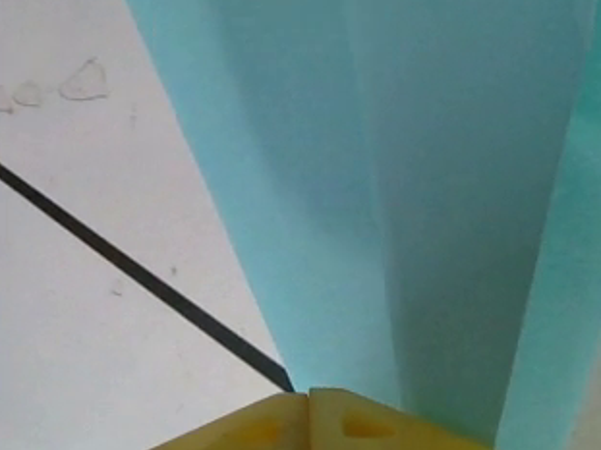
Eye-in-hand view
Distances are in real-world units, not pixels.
Q: So how far is the point at (x=428, y=53) from the point at (x=540, y=168)?
A: About 18 mm.
Q: Work out which of the point at (x=167, y=423) and the point at (x=428, y=53) is closer to the camera.
A: The point at (x=428, y=53).
Q: How much distance separates the camera from the point at (x=507, y=317)?
A: About 88 mm.
Q: How far are the point at (x=507, y=317) and the point at (x=167, y=423) from each other?
A: About 77 mm.
Q: Give me the depth of the point at (x=555, y=196).
A: About 81 mm.
